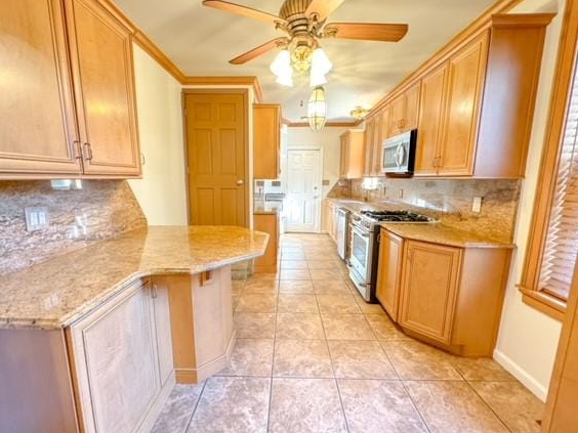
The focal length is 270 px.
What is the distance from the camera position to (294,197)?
618 cm

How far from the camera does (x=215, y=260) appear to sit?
4.54 ft

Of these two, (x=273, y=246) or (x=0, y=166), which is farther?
(x=273, y=246)

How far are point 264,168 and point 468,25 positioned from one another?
2378 millimetres

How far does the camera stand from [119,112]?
1.55m

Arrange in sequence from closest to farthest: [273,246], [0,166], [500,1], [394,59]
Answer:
[0,166] < [500,1] < [394,59] < [273,246]

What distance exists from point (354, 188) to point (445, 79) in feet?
12.3

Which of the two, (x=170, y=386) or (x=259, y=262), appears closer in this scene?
(x=170, y=386)

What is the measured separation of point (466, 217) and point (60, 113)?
9.48ft

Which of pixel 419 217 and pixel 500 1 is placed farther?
pixel 419 217

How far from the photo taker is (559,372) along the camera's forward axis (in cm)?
82

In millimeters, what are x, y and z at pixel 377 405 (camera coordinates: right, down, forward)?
(533, 1150, 1613)

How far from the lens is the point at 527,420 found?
1.54 meters

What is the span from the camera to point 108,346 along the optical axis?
1.06 metres

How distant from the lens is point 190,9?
189 cm

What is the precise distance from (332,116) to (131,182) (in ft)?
12.9

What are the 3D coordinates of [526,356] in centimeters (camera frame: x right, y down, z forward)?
(156, 93, 180)

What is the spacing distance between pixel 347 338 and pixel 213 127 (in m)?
2.79

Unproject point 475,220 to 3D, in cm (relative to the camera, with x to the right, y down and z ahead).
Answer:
(156, 4, 230)

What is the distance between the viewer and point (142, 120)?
7.70ft

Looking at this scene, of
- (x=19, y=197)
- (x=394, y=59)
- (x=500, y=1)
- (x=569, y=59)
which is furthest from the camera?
(x=394, y=59)

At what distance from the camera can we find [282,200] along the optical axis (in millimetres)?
5466

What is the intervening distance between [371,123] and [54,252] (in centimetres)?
398
